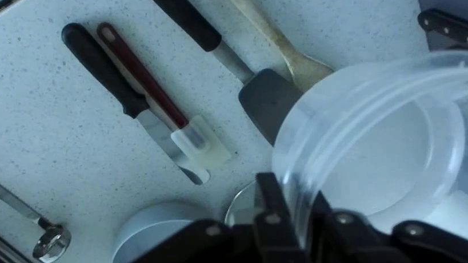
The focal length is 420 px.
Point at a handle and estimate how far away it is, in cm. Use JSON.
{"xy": [82, 45], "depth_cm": 46.5}
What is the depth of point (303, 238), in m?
0.147
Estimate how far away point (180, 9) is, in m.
0.470
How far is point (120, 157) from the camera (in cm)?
57.4
